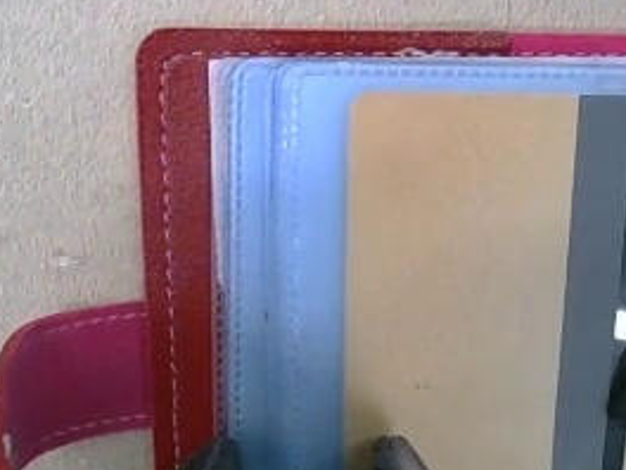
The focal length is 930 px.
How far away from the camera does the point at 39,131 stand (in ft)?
0.465

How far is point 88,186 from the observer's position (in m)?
0.144

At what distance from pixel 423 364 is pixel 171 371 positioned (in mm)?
40

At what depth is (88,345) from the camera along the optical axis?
0.482 ft

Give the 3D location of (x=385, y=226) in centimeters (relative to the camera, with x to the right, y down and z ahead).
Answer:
(1.1, -0.1, 14.4)

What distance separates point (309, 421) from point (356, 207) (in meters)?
0.035

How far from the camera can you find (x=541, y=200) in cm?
14.5

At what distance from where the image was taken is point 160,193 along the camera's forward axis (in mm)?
145

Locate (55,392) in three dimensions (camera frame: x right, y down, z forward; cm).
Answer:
(-4.1, 2.5, 14.7)

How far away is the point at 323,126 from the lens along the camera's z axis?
0.464 feet

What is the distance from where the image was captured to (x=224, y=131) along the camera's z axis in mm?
143

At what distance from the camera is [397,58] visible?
14.6cm

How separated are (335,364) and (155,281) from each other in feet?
0.103

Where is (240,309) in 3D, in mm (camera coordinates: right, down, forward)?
(-11, 12, 146)

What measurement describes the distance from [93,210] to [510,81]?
6.7 cm

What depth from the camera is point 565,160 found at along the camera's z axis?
0.475ft

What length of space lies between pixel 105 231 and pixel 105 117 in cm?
1.7

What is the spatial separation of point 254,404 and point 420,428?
27mm
